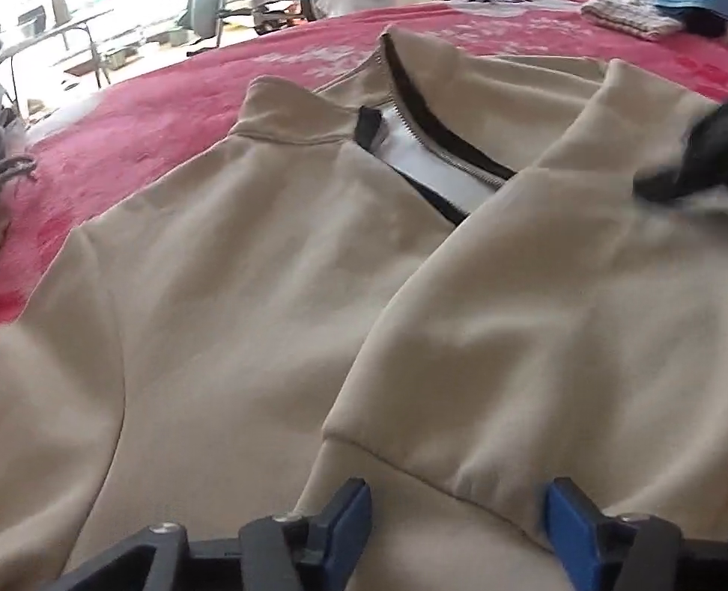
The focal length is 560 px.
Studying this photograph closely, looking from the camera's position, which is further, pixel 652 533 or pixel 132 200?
pixel 132 200

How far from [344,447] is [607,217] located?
0.539ft

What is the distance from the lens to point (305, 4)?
1.948m

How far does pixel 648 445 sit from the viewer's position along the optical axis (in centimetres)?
15.8

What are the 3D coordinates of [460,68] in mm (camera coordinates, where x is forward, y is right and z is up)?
(391, 67, 172)

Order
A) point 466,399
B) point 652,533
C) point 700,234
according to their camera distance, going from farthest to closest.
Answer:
point 700,234, point 466,399, point 652,533

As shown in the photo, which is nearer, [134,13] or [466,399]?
[466,399]

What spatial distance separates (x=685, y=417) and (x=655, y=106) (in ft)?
0.915

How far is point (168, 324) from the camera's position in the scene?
0.229m

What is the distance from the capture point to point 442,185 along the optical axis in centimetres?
30.5

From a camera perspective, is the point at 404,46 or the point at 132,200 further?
the point at 404,46

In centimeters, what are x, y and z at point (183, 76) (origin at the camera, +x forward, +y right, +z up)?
(54.1, -19.8, 23.3)

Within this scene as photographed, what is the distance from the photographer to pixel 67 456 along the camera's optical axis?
0.627ft

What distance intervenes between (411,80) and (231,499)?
0.308m

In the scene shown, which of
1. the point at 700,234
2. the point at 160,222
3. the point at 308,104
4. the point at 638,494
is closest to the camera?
the point at 638,494

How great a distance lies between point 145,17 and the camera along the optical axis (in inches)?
109.55

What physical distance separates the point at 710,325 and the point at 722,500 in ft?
0.265

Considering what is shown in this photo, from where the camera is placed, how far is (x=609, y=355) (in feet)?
0.610

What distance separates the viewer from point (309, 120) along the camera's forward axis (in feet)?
1.200

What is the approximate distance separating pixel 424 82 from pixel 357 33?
251 millimetres

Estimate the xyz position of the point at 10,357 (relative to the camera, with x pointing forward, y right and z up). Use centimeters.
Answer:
(23.3, -17.5, -2.4)

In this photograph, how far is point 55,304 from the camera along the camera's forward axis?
0.257 meters

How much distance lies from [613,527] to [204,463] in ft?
0.448
